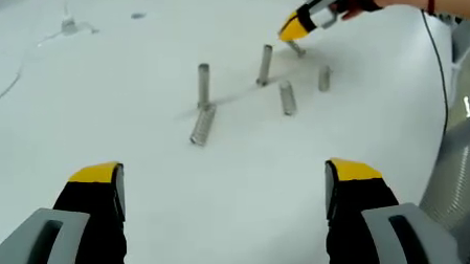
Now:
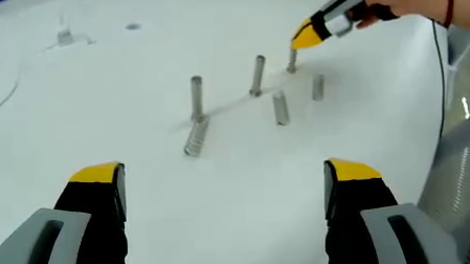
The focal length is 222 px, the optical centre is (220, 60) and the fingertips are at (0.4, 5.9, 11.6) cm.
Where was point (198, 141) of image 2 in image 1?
[204, 130]
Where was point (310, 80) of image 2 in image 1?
[316, 70]
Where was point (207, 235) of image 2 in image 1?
[211, 227]
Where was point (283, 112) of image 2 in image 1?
[290, 102]
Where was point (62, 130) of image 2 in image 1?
[64, 121]
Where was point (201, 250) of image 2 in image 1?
[204, 244]
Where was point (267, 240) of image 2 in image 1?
[269, 234]
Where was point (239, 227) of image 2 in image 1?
[242, 220]
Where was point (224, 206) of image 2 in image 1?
[229, 198]
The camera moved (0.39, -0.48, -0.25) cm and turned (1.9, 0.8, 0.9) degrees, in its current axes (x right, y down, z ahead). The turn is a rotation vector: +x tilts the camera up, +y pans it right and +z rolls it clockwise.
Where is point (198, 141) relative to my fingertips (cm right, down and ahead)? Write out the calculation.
In image 1: (204, 130)
Lens distortion: small
Corrected for the turn = (204, 130) rotated by (-1.9, -0.8, -0.9) degrees = (202, 139)
Shift in x = 202 − 198 = 4 px, too small to triangulate
Depth by eye ≈ 22.6 cm
Right of the camera ≈ -2.4 cm
Down from the camera ≈ 8.7 cm
From the fingertips = (right, down, depth) − fingertips = (-2.4, 8.7, 22.6) − (0.4, 5.9, 11.6) = (-2.8, 2.8, 11.0) cm
Between the fingers? no
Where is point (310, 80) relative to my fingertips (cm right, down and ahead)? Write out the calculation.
In image 1: (316, 70)
Lens distortion: small
Corrected for the turn = (316, 70) rotated by (-1.9, -0.8, -0.9) degrees = (313, 76)
Shift in y = 76 − 80 = -4 px, too small to triangulate
Depth by eye ≈ 34.2 cm
Right of the camera ≈ 14.6 cm
Down from the camera ≈ 3.3 cm
From the fingertips = (right, down, depth) − fingertips = (14.6, 3.3, 34.2) − (0.4, 5.9, 11.6) = (14.2, -2.6, 22.6) cm
Between the fingers? no
